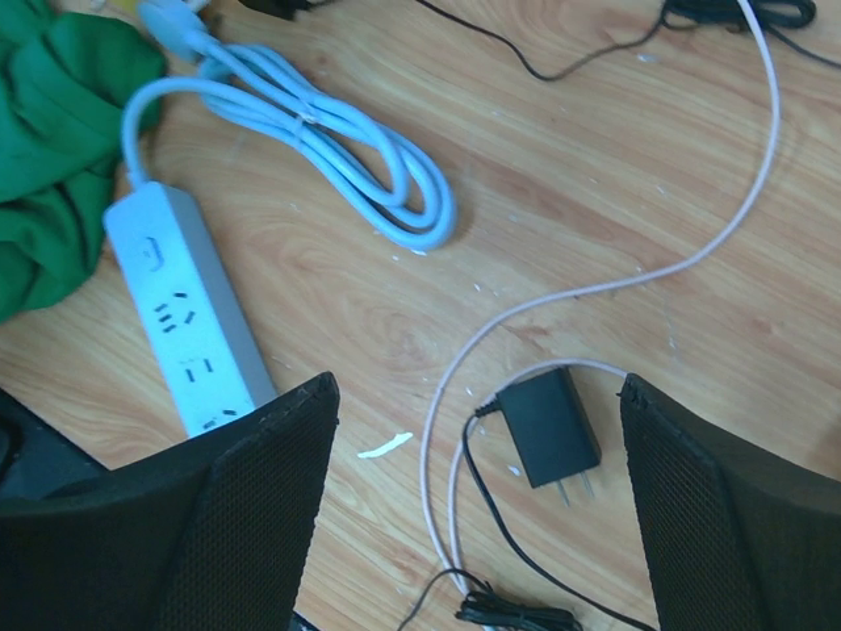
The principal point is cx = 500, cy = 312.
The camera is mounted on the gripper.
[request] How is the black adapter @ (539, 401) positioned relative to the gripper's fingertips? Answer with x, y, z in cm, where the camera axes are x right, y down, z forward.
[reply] (2.4, 2.2, 11.4)
